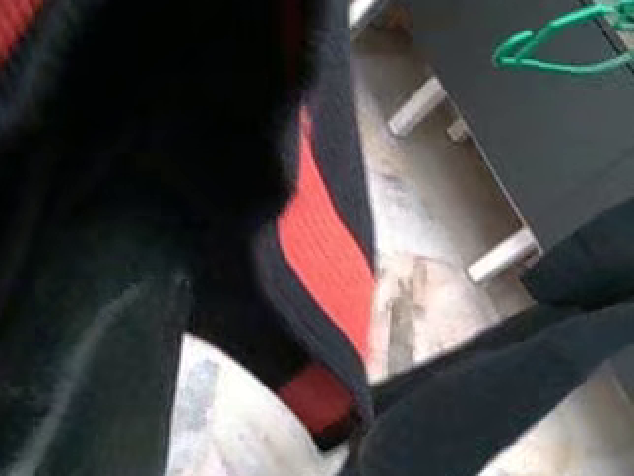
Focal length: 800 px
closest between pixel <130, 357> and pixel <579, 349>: pixel <130, 357>
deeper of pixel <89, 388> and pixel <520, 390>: pixel <520, 390>
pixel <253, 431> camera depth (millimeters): 1038
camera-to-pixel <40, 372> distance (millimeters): 64
